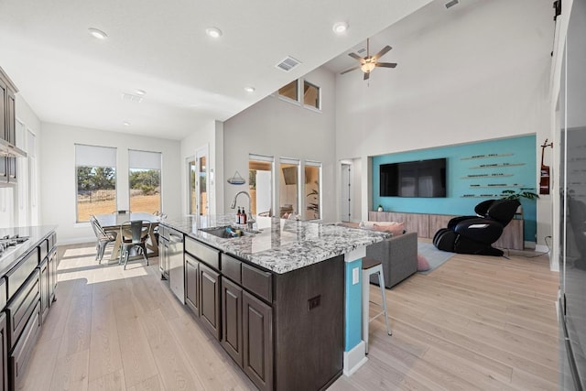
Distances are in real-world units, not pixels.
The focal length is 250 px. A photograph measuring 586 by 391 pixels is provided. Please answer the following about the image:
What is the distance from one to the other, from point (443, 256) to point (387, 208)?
3.12m

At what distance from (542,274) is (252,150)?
19.9 ft

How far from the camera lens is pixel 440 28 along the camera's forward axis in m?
6.21

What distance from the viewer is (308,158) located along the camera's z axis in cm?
788

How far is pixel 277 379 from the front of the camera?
1.37 meters

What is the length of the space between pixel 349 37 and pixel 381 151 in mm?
5184

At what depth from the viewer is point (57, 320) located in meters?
2.47

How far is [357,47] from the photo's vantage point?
7.20 m

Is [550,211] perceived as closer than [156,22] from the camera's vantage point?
No

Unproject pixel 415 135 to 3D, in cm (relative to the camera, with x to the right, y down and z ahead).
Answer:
(330, -161, 664)

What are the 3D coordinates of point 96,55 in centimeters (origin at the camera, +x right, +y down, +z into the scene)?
(-227, -162, 285)

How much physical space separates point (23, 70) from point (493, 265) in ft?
24.7

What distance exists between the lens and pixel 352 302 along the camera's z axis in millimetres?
1765

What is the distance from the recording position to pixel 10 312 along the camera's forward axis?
1.49 metres

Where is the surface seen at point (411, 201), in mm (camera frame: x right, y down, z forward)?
(3468, 187, 7199)

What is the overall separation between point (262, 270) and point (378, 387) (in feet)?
3.71

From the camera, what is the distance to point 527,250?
201 inches

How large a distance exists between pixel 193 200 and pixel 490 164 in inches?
302

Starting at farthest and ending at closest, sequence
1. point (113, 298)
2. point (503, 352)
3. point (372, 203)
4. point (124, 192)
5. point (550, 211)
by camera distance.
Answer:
point (372, 203), point (124, 192), point (550, 211), point (113, 298), point (503, 352)

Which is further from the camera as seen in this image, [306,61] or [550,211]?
[550,211]

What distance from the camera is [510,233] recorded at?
5145mm

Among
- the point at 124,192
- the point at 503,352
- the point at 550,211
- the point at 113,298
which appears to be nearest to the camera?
the point at 503,352

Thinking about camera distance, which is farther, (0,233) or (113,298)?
(113,298)
